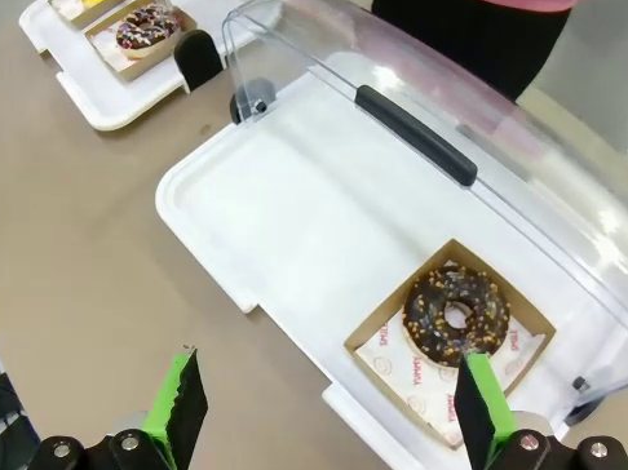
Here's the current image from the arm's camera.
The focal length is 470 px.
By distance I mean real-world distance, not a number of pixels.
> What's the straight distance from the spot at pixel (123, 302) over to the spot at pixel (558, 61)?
Approximately 199.9cm.
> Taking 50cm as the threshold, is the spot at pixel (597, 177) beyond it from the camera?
No.
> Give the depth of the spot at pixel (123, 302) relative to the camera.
Approximately 44.9cm.
